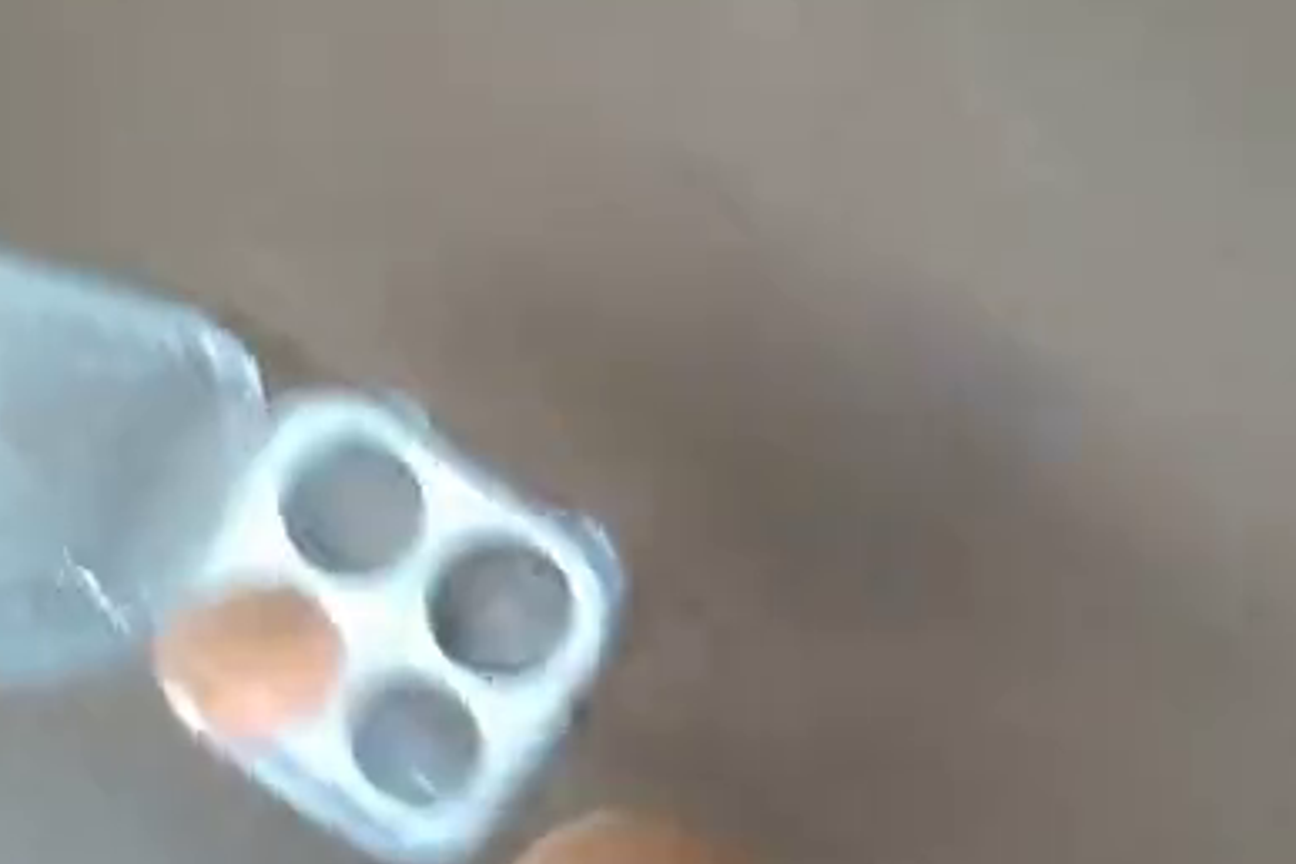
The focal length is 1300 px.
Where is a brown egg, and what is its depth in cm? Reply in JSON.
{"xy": [249, 664], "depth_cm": 32.8}
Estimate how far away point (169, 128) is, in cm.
35.4
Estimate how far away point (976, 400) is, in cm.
33.9
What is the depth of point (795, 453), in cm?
34.8
